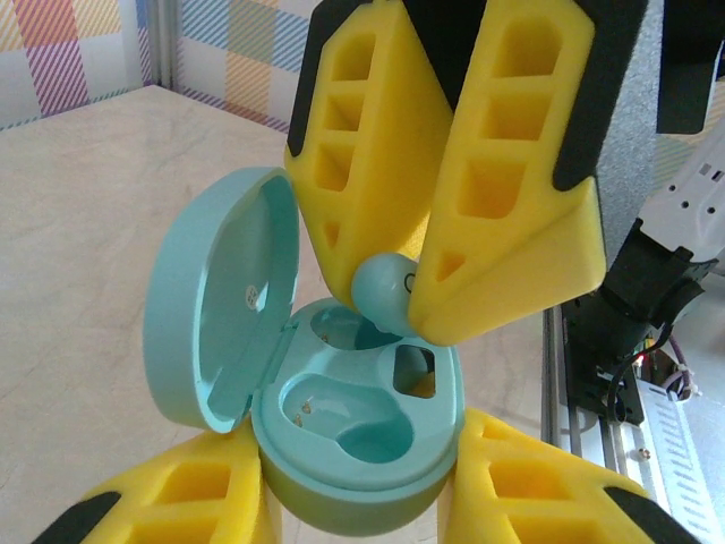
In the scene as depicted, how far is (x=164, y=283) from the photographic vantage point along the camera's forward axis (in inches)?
2.35

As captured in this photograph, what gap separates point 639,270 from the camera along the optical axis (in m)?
0.400

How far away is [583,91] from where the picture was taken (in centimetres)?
6.4

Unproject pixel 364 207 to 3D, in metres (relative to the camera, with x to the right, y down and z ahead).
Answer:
(0.002, -0.013, 0.090)

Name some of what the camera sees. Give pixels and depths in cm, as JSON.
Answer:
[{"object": "charging case", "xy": [340, 414], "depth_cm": 8.3}, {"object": "earbud", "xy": [383, 289], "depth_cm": 8.4}]

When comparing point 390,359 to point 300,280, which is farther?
point 300,280

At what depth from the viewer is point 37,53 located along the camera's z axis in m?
0.595

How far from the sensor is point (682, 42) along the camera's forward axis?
0.096 metres

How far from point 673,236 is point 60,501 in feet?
1.608

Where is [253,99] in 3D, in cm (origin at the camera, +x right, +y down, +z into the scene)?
(-18.9, -32.0, 81.3)

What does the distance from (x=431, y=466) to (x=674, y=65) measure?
0.103m

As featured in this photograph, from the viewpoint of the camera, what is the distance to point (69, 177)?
0.515 m

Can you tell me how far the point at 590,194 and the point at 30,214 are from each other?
53.8cm

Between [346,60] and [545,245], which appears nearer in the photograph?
[545,245]

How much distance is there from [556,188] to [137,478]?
75 mm

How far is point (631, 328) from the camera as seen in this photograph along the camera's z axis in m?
0.436

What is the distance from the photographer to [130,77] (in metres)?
0.767

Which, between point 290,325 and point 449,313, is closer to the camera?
point 449,313
